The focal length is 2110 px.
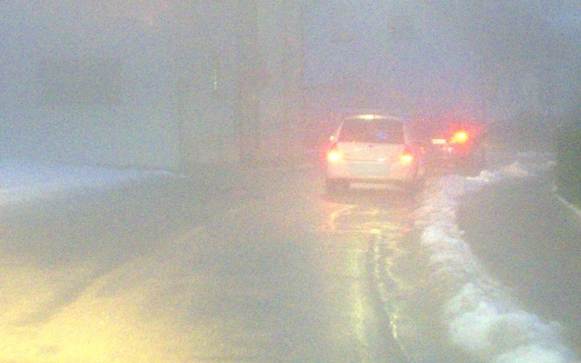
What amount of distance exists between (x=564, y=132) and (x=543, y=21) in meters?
1.35

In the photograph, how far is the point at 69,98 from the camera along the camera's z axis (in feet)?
169

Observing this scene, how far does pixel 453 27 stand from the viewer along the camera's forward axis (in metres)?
25.5

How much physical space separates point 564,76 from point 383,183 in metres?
11.2

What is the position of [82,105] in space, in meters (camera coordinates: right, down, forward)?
(-5.04, -1.82, 51.19)

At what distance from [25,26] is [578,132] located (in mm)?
27963

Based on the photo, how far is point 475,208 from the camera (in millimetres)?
25493

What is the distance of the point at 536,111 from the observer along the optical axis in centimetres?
2540

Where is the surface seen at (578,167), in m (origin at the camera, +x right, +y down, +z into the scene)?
(3.43, -0.16, 25.29)

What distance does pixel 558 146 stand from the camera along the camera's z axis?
25364 mm

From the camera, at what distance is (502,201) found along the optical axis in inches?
1002

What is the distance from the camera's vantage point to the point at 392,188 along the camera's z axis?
36237 mm

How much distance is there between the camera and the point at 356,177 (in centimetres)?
3635

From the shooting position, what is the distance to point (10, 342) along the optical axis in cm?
1276

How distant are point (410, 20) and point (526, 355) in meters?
14.0

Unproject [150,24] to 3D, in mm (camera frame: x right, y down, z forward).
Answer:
(-3372, -3752, 50697)
